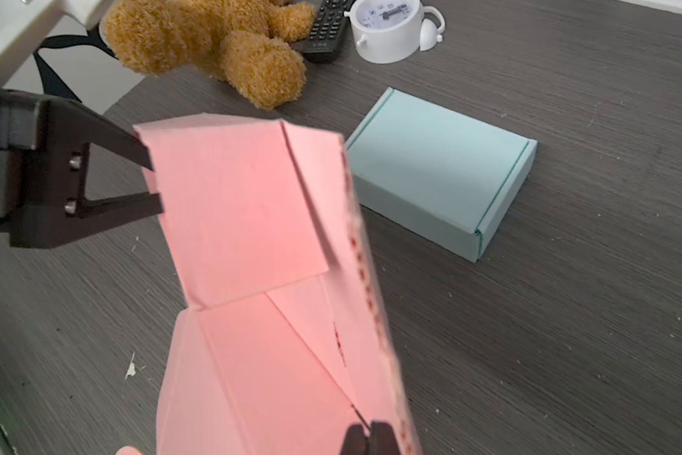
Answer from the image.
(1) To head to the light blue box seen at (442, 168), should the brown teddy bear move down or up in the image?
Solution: down
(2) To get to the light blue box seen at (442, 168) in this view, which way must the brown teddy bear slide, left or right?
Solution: right
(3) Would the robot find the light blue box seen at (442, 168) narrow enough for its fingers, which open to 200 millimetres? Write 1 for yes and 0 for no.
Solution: 1
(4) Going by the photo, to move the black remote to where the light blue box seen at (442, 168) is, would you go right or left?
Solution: right
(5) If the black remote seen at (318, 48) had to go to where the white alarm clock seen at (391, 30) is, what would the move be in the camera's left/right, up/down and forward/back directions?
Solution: right: 88 millimetres, up: 7 millimetres and back: 39 millimetres
